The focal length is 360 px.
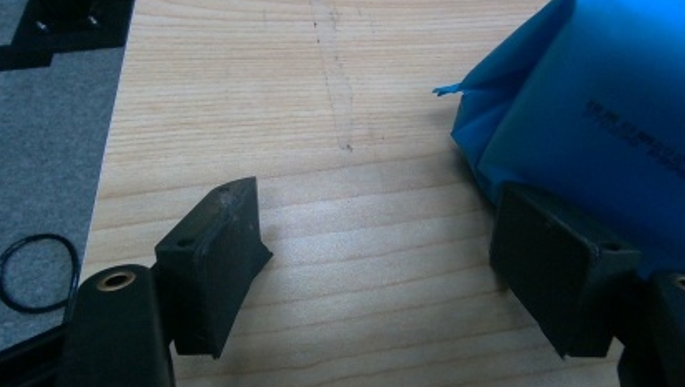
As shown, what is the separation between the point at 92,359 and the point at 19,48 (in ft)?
4.54

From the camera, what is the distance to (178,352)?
6.8 cm

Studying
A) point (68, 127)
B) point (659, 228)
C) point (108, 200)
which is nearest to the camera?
point (659, 228)

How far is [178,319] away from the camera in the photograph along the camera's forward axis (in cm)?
6.6

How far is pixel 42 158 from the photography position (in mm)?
852

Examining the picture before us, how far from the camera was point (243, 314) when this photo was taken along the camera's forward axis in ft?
0.32

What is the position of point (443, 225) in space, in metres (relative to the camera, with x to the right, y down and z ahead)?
(0.030, 0.010, 0.109)

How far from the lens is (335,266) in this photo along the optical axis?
0.10 meters

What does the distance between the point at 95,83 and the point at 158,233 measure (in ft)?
3.59

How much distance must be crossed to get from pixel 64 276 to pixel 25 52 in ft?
2.36

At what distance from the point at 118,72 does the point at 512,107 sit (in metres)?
1.16

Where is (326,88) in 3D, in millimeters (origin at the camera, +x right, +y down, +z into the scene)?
(-6, -39, 135)

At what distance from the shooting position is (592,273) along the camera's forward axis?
0.200 feet

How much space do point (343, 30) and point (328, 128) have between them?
5.2cm

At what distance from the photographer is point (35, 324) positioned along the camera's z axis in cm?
68.7

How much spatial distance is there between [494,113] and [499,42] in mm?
76

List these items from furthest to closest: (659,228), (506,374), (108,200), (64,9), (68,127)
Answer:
(64,9), (68,127), (108,200), (506,374), (659,228)

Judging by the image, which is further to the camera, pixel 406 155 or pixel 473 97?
pixel 406 155

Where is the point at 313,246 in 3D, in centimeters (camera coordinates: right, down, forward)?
(-0.8, 1.5, 10.6)

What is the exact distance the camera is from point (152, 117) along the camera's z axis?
12.8 centimetres

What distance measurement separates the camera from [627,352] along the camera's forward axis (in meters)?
0.06

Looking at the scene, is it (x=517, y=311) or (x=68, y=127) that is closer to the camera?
(x=517, y=311)

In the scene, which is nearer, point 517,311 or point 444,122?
point 517,311
